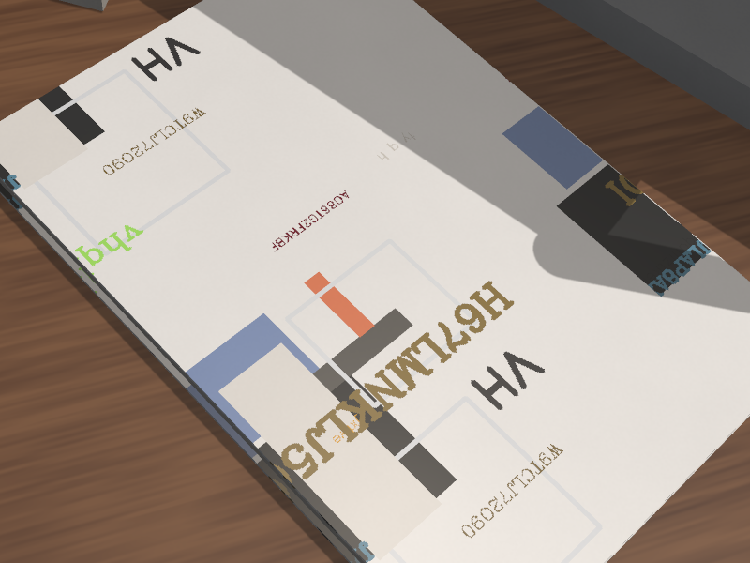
What's the camera depth reading for the spot at (98, 270)? Answer: The depth is 11.3 inches.
Which is the closer of the two, the spot at (518, 484) or the spot at (579, 109)? Answer: The closer one is the spot at (518, 484).
Give me the range from the camera to the spot at (522, 499). Answer: Maybe 10.6 inches.
Depth estimate for the spot at (380, 248), please. Answer: I'd say 11.7 inches.
How much distance separates the camera from the spot at (183, 330)? Answer: Close to 11.0 inches.
Report the depth value at the spot at (472, 357). Answer: 11.2 inches from the camera.
